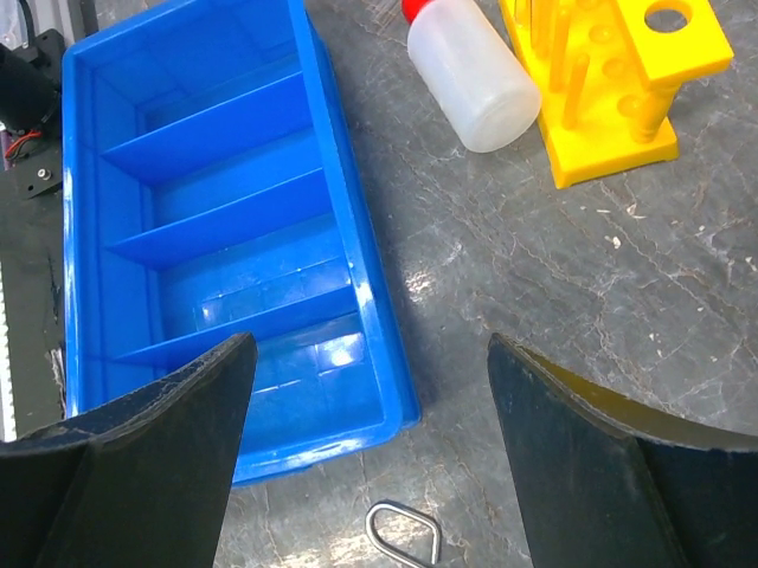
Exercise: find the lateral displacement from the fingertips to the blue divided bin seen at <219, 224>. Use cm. 11.0 centimetres to the left.
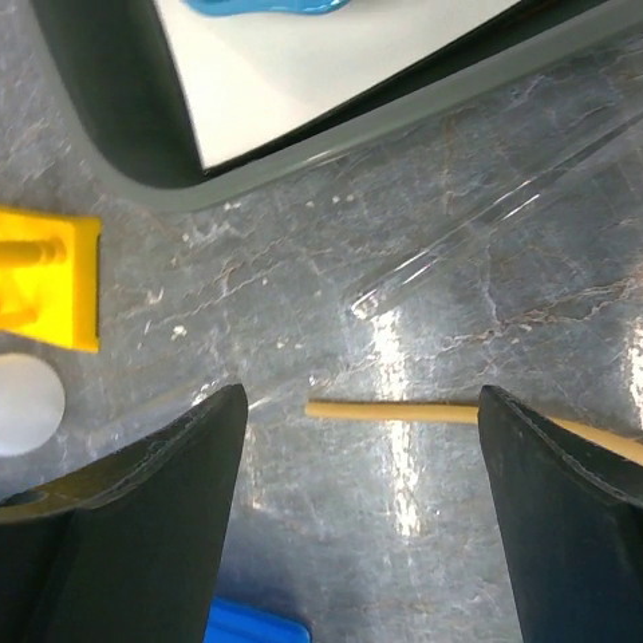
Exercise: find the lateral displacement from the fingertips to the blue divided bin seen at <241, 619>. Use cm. 6.7 centimetres to the left.
